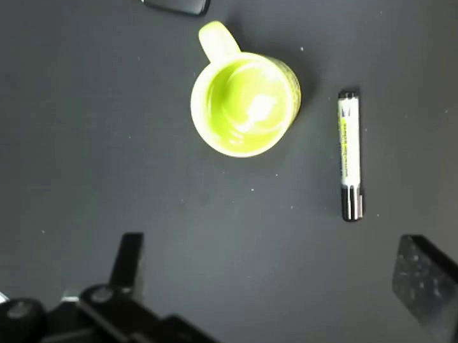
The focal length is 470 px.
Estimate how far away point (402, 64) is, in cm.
43.2
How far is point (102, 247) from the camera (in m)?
0.591
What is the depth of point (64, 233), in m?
0.605
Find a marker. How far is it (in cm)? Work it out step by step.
Position in the image: (351, 150)
Opposite edges: (348, 89), (352, 221)
Size in the image = √((352 - 348)² + (221 - 89)²) = 132 px
True size ≈ 13.0 cm
Distance = focal length · true size / size in the image = 470 · 13.0 / 132 = 46.3 cm
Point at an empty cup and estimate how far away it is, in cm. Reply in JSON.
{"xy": [247, 105], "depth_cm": 47.9}
